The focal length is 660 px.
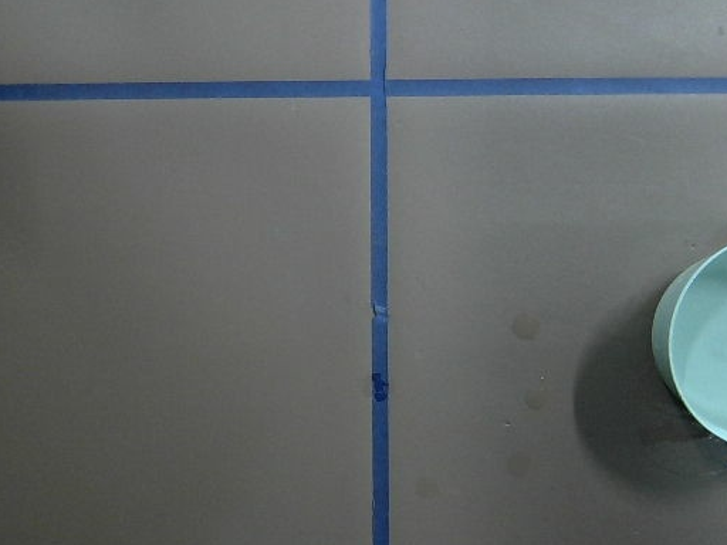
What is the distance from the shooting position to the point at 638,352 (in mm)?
403

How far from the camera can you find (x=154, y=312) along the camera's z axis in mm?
393

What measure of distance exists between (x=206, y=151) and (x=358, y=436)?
0.194 meters

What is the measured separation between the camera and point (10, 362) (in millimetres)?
390

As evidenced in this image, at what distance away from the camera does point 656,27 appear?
402mm

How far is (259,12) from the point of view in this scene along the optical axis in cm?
39.4

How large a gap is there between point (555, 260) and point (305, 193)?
0.508ft

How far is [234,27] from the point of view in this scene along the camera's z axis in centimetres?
39.3

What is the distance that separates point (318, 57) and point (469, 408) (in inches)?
8.99

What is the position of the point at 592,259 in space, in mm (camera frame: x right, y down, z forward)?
(137, -8, 401)

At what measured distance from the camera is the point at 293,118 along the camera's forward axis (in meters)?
0.395

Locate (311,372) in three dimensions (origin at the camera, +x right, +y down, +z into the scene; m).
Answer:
(-0.031, 0.060, 0.396)

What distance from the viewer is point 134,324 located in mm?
392

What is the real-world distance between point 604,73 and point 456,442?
0.237 m

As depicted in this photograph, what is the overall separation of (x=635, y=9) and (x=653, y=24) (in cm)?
1.4

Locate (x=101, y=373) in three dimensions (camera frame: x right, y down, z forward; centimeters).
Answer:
(-15.8, 6.1, 39.2)

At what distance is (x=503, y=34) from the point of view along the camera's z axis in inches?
15.70

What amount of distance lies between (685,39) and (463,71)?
0.132 metres
